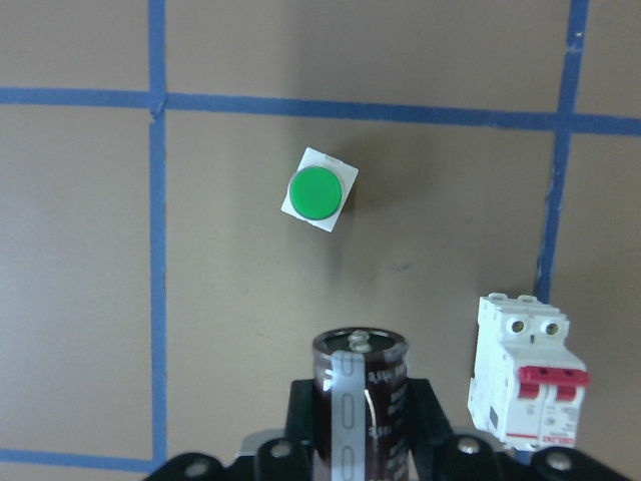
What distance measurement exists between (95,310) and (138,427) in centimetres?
8.4

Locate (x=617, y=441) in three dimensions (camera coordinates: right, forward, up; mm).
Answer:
(188, 295, -129)

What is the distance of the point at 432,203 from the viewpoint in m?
0.277

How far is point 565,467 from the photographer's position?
3.98 inches

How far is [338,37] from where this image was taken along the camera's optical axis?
26.6 cm

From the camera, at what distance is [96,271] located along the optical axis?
0.294 meters

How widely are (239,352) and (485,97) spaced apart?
0.707 feet

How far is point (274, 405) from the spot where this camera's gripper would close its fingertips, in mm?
157

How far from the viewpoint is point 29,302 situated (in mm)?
299

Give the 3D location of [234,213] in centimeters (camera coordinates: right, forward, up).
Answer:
(-5.5, 28.4, 1.6)

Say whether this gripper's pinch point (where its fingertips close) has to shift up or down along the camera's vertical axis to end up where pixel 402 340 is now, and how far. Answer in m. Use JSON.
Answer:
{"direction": "up", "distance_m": 0.027}

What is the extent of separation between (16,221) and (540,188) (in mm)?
323

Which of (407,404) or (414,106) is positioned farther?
(414,106)

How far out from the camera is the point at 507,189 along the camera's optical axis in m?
0.274

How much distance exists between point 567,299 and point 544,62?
0.140 meters

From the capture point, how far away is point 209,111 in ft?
0.905

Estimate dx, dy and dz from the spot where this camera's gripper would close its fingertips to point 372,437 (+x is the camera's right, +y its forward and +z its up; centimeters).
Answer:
(0.2, -2.7, 0.1)

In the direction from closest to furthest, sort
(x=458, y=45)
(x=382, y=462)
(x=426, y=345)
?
(x=382, y=462), (x=458, y=45), (x=426, y=345)

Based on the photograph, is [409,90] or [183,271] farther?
[183,271]

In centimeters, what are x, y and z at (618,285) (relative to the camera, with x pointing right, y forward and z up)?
(17.8, 28.0, -2.7)

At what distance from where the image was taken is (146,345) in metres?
0.300

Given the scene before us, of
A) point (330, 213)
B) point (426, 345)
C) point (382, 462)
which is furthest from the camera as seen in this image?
point (426, 345)

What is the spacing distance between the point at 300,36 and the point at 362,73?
41 millimetres

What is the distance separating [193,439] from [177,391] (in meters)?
0.035

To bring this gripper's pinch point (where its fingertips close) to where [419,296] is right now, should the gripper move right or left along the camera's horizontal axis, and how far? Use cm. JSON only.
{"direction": "right", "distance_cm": 4.6}

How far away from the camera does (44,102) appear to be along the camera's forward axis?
279 mm
